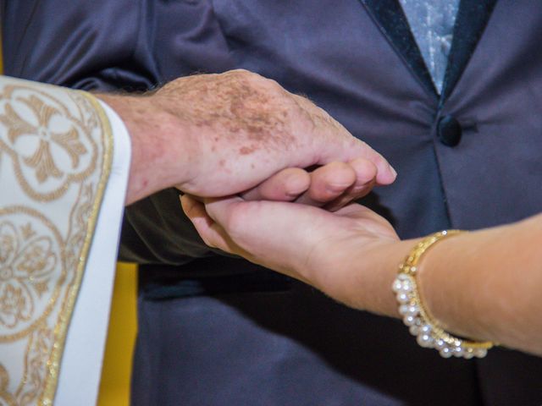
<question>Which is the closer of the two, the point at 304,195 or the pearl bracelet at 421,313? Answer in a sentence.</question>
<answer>It's the pearl bracelet at 421,313.</answer>
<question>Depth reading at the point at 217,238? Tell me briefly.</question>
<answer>0.877m or so.</answer>
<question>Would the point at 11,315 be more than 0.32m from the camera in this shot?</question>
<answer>Yes</answer>
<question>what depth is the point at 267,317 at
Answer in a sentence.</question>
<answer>It's 0.979m away.</answer>
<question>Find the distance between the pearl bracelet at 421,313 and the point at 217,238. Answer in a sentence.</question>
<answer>I'd say 0.217m.</answer>
